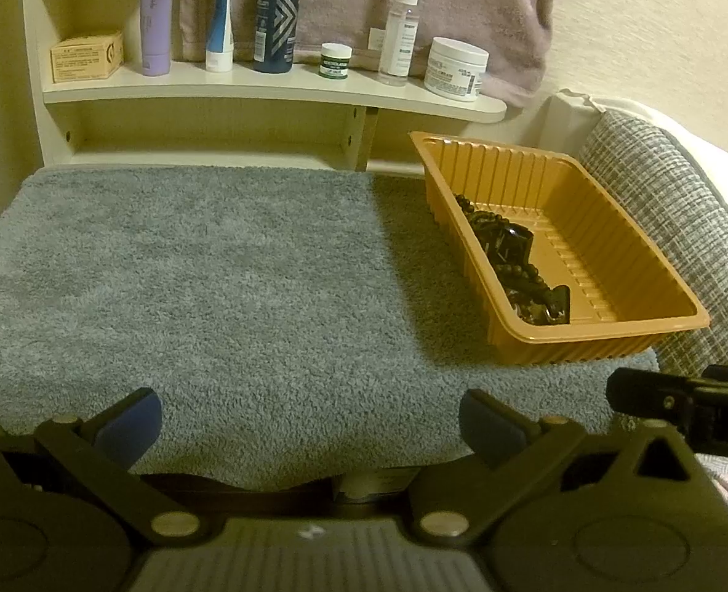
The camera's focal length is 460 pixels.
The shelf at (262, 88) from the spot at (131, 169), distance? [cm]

15.6 centimeters

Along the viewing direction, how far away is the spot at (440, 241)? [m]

0.409 meters

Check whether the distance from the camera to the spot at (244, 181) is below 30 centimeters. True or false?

false

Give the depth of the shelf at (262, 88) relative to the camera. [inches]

15.1 inches

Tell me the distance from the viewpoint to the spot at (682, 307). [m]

0.320 meters

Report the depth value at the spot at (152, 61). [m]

0.363 meters

